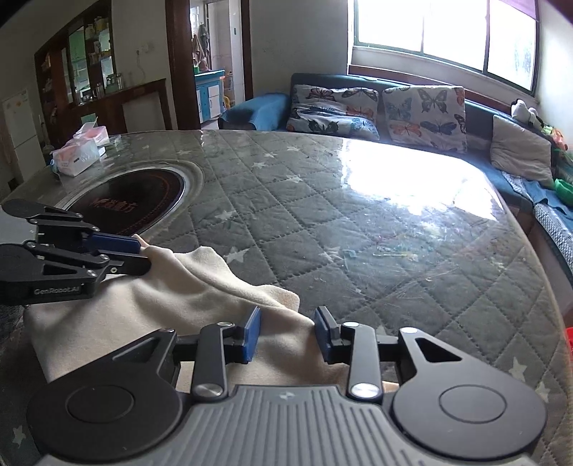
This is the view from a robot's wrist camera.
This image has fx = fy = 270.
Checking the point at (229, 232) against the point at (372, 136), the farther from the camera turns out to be the point at (372, 136).
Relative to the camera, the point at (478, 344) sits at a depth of 0.16 m.
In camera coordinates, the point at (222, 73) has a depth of 3.00 m.
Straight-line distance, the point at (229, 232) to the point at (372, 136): 1.50 m.
